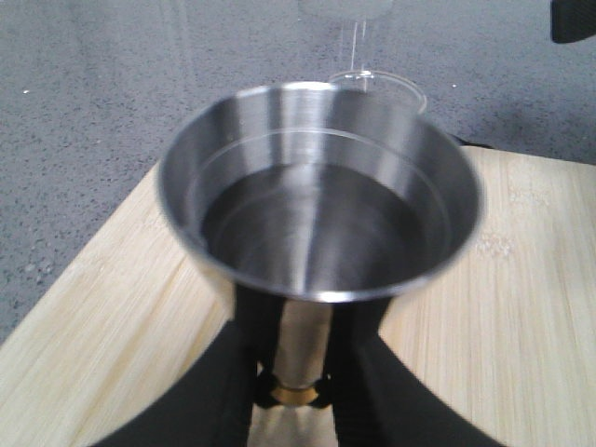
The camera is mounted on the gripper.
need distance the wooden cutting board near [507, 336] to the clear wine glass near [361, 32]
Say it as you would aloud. Thirty-six centimetres
